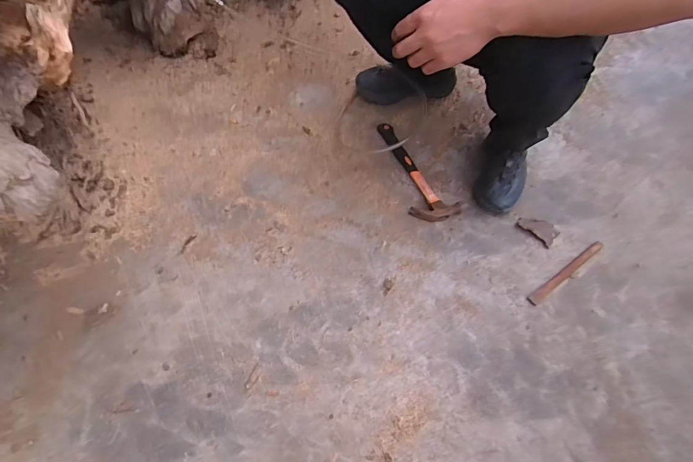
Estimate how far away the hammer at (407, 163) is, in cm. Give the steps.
Edges: (376, 126), (459, 213)
Real size parallel to the image plane ≈ 30.7 cm
Size in pixels = √((459 − 376)² + (213 − 126)²) = 120 px
Focal length ≈ 390 px
Depth = focal length × real size / size in pixels = 390 × 30.7 / 120 = 99.8 cm
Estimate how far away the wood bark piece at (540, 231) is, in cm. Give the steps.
Edges: (518, 218), (552, 244)
Real size parallel to the image plane ≈ 10.2 cm
Size in pixels = √((552 − 518)² + (244 − 218)²) = 43 px
Depth = focal length × real size / size in pixels = 390 × 10.2 / 43 = 92.5 cm
